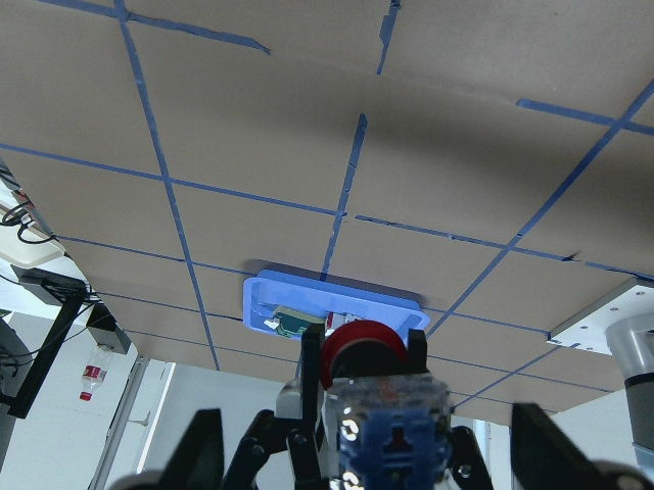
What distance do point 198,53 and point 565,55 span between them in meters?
0.33

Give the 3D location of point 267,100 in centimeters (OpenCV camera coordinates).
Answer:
(-6.8, -14.7, 49.2)

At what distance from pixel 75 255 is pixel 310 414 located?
0.84 metres

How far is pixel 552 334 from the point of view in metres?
0.86

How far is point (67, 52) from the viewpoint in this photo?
47.5cm

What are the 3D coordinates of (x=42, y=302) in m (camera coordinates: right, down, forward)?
(-0.833, 0.175, 1.352)

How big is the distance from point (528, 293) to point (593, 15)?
483 millimetres

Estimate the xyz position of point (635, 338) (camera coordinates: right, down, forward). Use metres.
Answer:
(0.479, 0.153, 0.745)

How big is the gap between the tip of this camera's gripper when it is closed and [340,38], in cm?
35.3

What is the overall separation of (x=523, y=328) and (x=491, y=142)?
1.633ft

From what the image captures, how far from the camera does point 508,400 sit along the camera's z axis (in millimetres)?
1279

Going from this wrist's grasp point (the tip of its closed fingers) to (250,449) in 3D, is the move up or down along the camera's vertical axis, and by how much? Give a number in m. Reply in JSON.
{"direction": "down", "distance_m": 0.028}

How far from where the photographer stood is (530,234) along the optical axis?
2.044ft

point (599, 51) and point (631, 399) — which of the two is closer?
point (599, 51)

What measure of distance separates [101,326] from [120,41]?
1045 millimetres

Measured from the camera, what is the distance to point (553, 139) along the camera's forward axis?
0.48 metres

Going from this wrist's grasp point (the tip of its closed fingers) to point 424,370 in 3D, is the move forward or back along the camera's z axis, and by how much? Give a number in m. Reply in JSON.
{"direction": "forward", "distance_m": 0.030}

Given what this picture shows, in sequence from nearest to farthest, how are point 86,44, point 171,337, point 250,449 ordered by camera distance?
point 250,449, point 86,44, point 171,337

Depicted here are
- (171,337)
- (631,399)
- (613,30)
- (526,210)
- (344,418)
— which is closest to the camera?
(344,418)

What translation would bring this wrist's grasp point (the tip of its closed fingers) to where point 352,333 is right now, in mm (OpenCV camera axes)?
(-3, -22, 37)

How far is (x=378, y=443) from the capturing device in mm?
128

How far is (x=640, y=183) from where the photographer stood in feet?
1.69

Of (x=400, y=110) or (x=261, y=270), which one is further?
(x=261, y=270)

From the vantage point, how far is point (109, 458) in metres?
1.57

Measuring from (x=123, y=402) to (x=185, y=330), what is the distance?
1.576 feet

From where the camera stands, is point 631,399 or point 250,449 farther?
point 631,399

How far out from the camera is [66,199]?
71.9 centimetres
